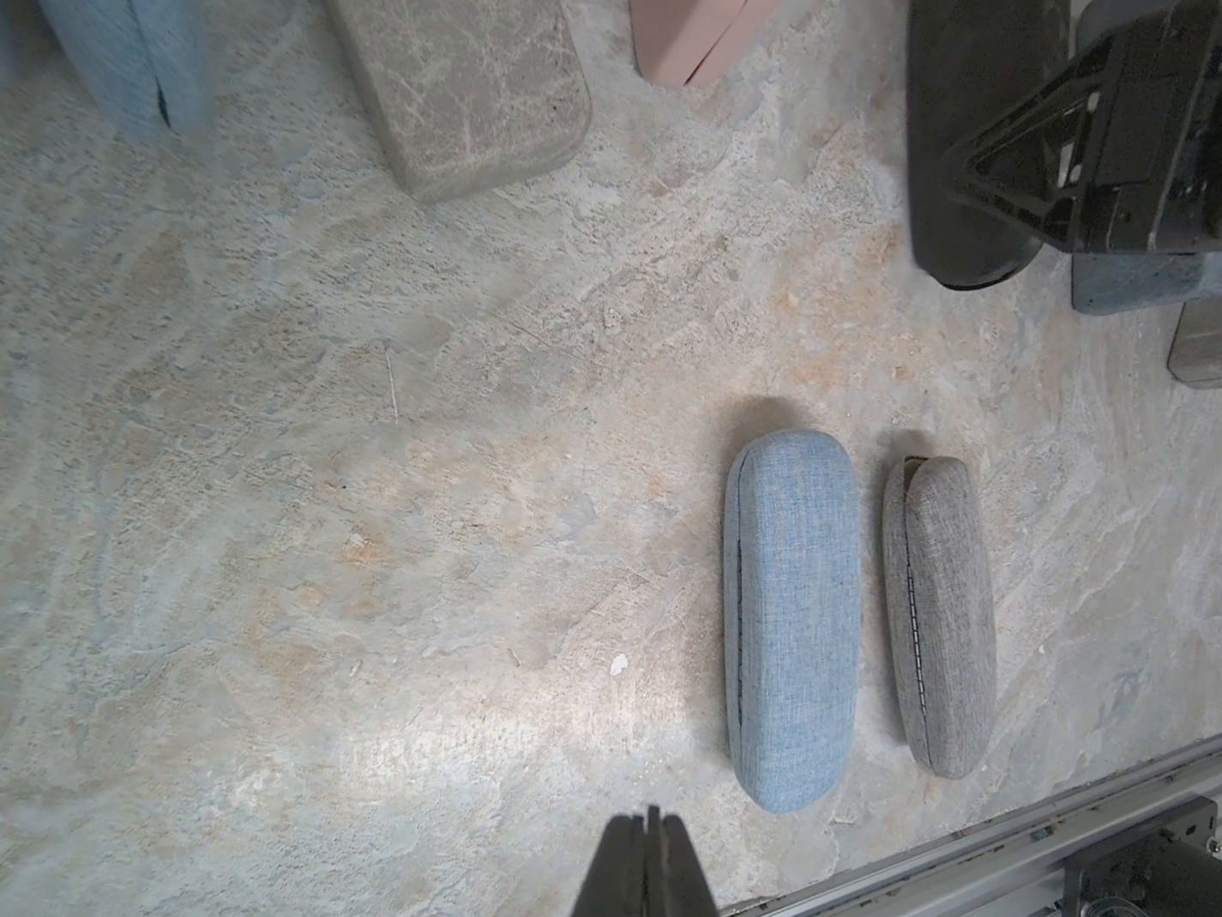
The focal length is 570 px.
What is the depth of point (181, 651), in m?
0.18
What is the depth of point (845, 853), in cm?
31.5
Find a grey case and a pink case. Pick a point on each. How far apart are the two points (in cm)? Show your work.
Grey case: at (938, 575), depth ≈ 26.9 cm
Pink case: at (698, 9), depth ≈ 18.2 cm
Difference across the image ≈ 21.4 cm
Depth difference = 26.9 - 18.2 = 8.7 cm
Distance = √(difference across the image² + depth difference²) = √(21.4² + 8.7²) = 23.1 cm
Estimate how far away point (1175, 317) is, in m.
0.40
